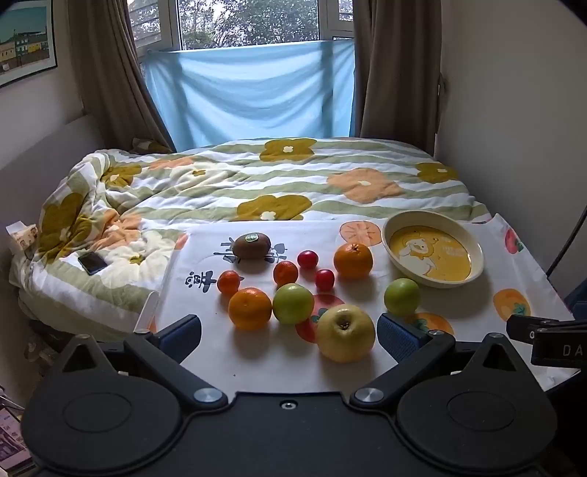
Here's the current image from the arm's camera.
camera range to the spot at pixel (217,88) (metres): 1.44
viewer distance to the spot at pixel (92,288) (metres): 0.67
the spot at pixel (423,94) z-depth (metres): 1.29
depth to the spot at pixel (222,341) (metres): 0.35
the spot at pixel (318,44) camera range (metres): 1.28
the spot at pixel (109,113) → the spot at pixel (92,288) length (metres): 1.33
the spot at pixel (109,113) depth value (metres): 1.32
real distance the spot at pixel (217,88) to the spot at pixel (423,94) (metres): 1.26
